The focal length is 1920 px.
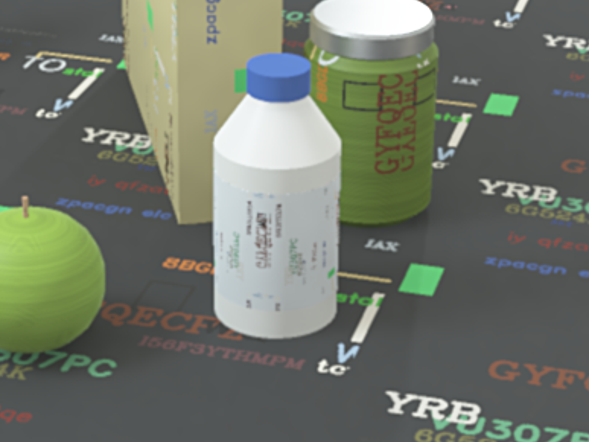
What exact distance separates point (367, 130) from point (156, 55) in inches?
5.67

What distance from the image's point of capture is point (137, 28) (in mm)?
1149

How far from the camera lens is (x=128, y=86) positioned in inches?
47.44

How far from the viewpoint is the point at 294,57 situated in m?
0.905

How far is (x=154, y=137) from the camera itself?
3.643 feet

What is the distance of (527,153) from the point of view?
112.4 cm

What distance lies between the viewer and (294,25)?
130.6 cm

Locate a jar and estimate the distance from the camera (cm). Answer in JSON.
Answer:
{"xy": [376, 101], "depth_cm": 99.4}

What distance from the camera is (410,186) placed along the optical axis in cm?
102.4

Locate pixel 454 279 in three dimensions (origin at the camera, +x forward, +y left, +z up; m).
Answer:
(0.982, -0.082, -0.030)

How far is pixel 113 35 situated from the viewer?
1282 millimetres

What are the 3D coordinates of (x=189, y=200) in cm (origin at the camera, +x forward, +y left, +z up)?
(102.7, 5.6, 1.1)
